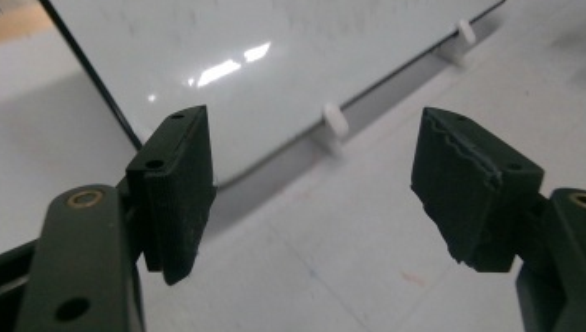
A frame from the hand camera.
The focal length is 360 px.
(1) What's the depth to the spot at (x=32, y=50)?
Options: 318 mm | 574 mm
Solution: 318 mm
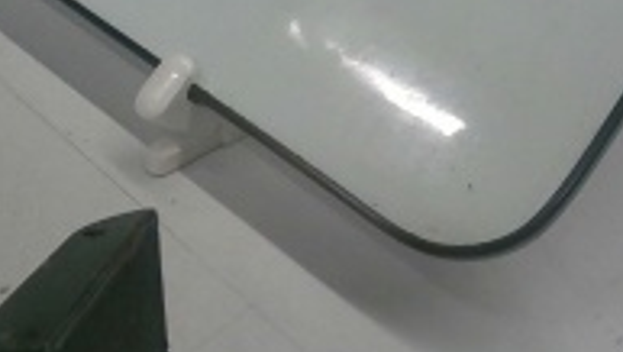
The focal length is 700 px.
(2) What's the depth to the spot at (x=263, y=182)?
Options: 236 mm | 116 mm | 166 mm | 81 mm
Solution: 236 mm
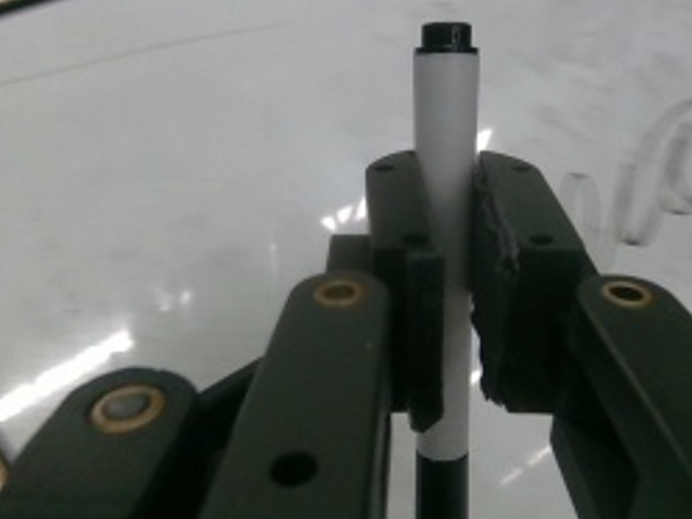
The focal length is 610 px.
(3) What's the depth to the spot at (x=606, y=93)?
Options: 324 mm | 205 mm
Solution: 205 mm
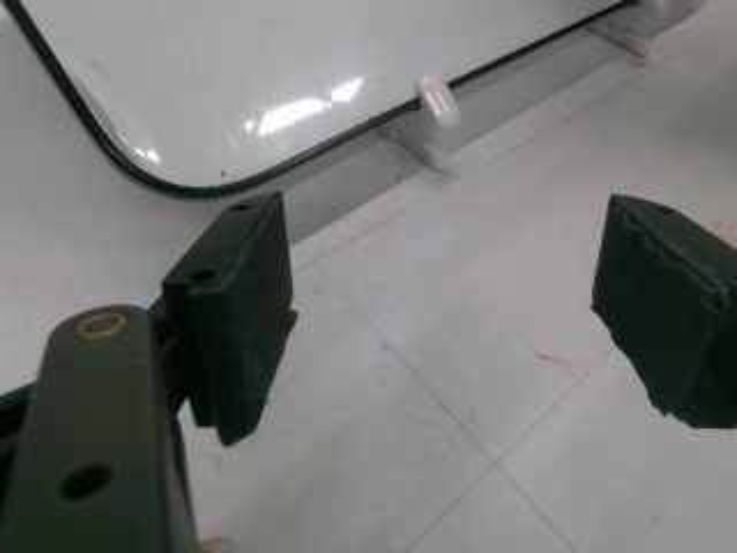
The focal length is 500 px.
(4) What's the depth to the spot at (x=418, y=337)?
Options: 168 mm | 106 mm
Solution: 168 mm
